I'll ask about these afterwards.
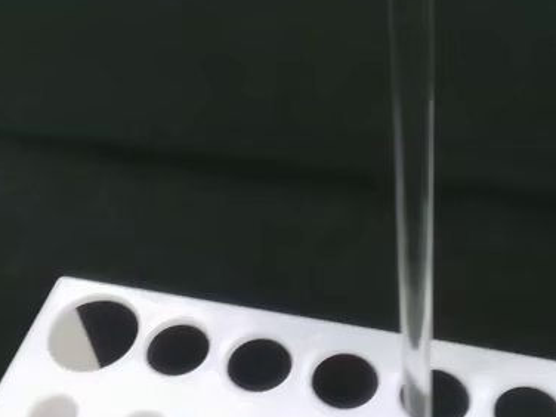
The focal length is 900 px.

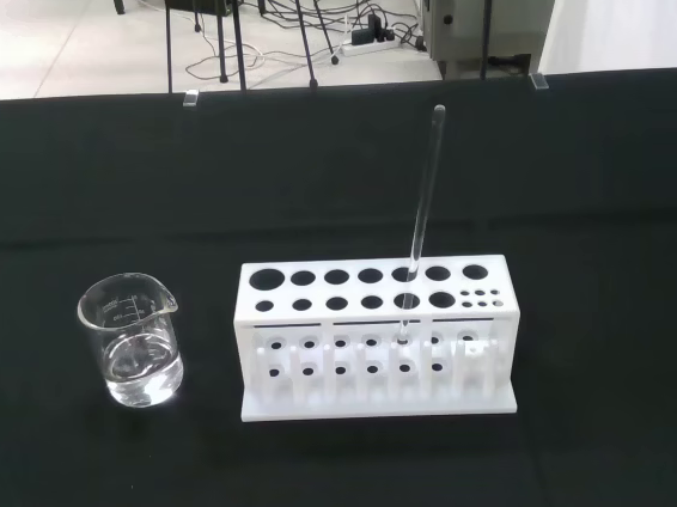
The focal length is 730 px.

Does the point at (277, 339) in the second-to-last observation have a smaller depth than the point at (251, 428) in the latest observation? Yes.
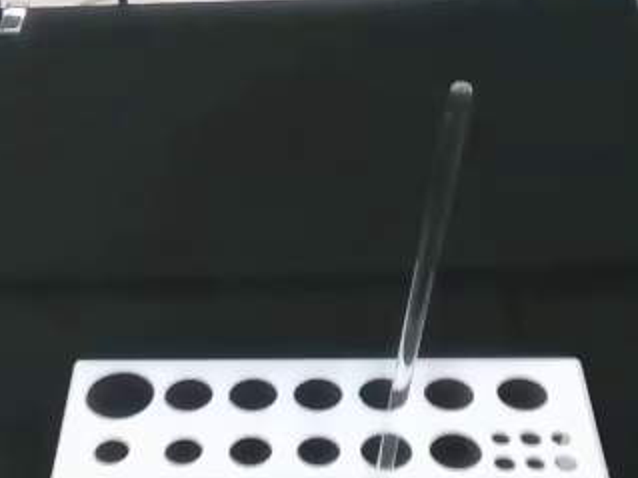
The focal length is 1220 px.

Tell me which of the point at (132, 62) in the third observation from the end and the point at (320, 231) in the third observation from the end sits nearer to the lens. The point at (320, 231) in the third observation from the end.
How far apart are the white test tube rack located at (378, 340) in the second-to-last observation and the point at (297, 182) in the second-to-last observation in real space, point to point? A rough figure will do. 34cm.
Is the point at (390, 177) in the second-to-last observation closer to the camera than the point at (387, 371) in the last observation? No.
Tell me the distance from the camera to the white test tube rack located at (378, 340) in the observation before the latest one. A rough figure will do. 60cm.
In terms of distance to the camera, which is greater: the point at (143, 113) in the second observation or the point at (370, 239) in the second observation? The point at (143, 113) in the second observation.
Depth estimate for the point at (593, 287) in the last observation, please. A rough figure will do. 72cm.
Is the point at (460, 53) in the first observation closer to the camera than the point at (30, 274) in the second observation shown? Yes.
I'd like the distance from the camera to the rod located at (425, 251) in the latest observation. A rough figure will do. 48cm.
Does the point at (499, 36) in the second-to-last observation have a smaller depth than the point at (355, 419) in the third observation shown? No.
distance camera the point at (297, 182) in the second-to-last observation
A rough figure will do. 88cm.
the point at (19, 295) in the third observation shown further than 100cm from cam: No.
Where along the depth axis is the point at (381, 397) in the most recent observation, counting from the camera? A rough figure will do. 54cm.
